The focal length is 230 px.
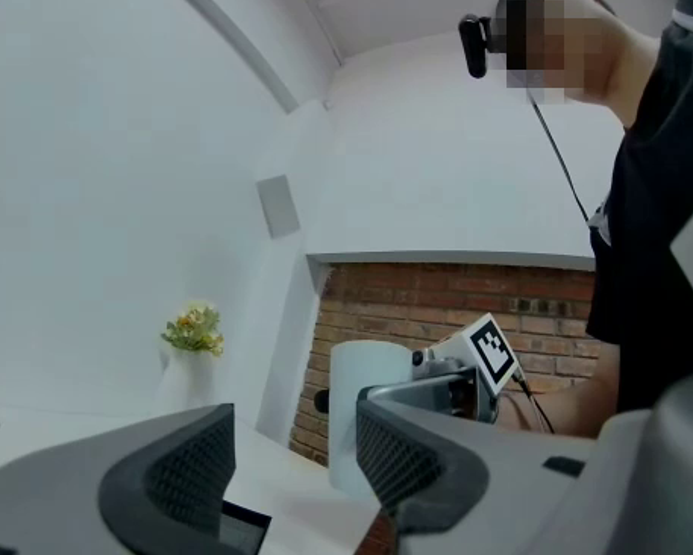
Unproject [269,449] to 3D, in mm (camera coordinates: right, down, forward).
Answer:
(-196, 478, 505)

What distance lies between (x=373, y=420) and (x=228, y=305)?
71.7 centimetres

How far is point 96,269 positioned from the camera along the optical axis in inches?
12.66

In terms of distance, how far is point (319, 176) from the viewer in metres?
0.921

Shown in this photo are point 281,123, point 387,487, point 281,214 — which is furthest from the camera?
point 281,123

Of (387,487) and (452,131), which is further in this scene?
(452,131)

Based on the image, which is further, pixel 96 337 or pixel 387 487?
pixel 96 337

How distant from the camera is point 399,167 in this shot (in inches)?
33.15

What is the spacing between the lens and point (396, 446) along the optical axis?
0.216 feet

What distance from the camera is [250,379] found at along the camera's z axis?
26.03 inches

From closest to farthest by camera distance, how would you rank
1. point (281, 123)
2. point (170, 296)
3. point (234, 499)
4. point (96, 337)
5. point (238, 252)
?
1. point (234, 499)
2. point (96, 337)
3. point (170, 296)
4. point (238, 252)
5. point (281, 123)

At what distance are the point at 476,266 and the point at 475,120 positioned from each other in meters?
0.587

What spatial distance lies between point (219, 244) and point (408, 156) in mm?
760

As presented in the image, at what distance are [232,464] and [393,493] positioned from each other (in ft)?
0.220

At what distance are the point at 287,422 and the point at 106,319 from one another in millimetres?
694

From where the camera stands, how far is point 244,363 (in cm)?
68.9

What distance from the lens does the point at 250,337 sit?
2.356 ft

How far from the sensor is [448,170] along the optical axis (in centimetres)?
76.7

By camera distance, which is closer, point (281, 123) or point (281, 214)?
point (281, 214)

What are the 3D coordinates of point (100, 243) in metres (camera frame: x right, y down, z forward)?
(-0.537, -0.094, 0.331)

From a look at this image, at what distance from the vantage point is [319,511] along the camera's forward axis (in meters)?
0.306

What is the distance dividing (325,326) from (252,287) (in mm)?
316

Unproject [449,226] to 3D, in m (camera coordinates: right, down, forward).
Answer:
(0.317, -0.156, 0.696)
